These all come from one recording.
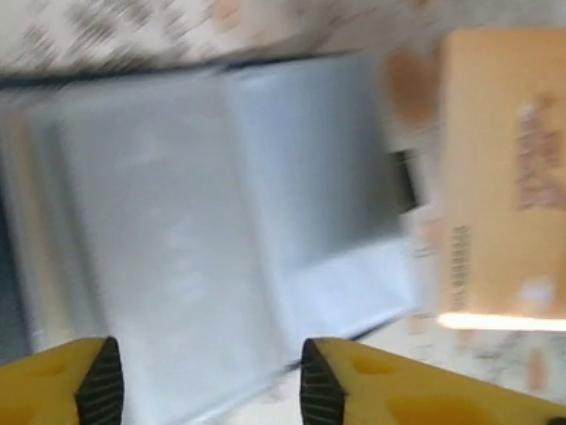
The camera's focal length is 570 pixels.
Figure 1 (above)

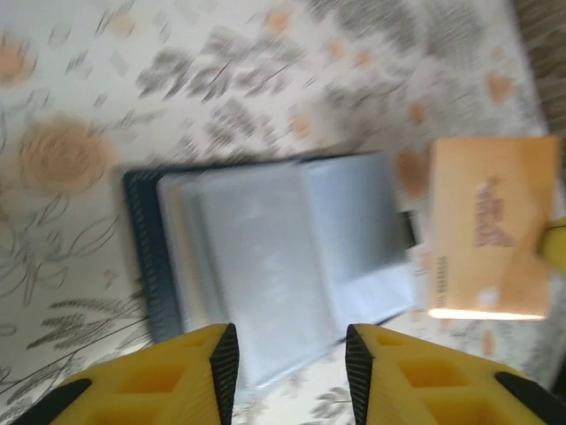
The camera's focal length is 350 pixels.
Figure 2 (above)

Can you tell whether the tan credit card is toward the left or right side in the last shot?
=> Right
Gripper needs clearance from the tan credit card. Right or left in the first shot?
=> Left
